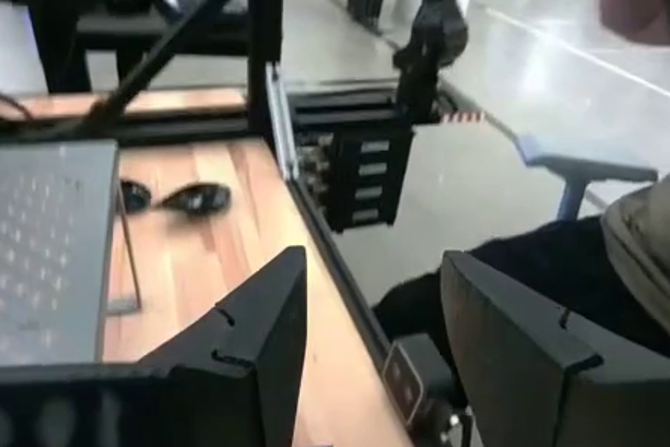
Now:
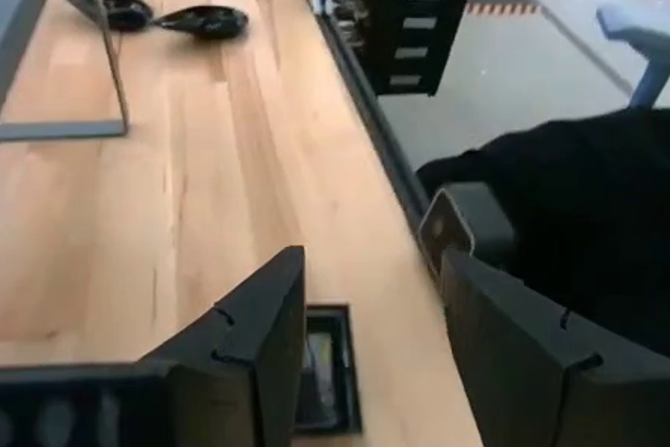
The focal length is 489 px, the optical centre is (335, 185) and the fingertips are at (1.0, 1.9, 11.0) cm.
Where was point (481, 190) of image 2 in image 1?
[424, 341]
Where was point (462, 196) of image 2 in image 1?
[411, 347]
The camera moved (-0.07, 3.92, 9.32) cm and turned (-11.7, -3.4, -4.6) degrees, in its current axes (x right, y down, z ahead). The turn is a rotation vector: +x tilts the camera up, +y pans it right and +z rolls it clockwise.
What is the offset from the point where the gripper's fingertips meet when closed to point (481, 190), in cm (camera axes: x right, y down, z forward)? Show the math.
Match in image 1: (424, 341)
Lens distortion: small
With the camera's turn undone = (424, 341) rotated by (11.7, 3.4, 4.6) degrees = (441, 245)
Shift in y = 245 - 190 = 55 px
Pixels from centre = 245 - 185 = 60 px
Depth = (focal length · move down - pixels from centre · move ahead) / shift = (489 · 3.92 - 60 · 9.32) / 55 = (1916.88 - 559.2) / 55 = 1357.68 / 55 = 24.7 cm
Right of the camera = (x - centre x) · depth / focal length = (481 - 335) · 24.7 / 489 = 7.4 cm
Down from the camera = (y - centre y) · depth / focal length = (190 - 185) · 24.7 / 489 = 0.3 cm
Offset = (right, down, depth) - fingertips = (7.4, 0.3, 24.7) - (1.0, 1.9, 11.0) = (6.4, -1.6, 13.7) cm
Between the fingers? no
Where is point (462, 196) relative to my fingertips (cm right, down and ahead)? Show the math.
Match in image 1: (411, 347)
Lens distortion: small
With the camera's turn undone = (411, 347) rotated by (11.7, 3.4, 4.6) degrees = (428, 249)
Shift in y = 249 - 196 = 53 px
Pixels from centre = 249 - 185 = 64 px
Depth = (focal length · move down - pixels from centre · move ahead) / shift = (489 · 3.92 - 64 · 9.32) / 53 = (1916.88 - 596.48) / 53 = 1320.4 / 53 = 24.9 cm
Right of the camera = (x - centre x) · depth / focal length = (462 - 335) · 24.9 / 489 = 6.5 cm
Down from the camera = (y - centre y) · depth / focal length = (196 - 185) · 24.9 / 489 = 0.6 cm
Offset = (right, down, depth) - fingertips = (6.5, 0.6, 24.9) - (1.0, 1.9, 11.0) = (5.5, -1.3, 13.9) cm
Between the fingers? no
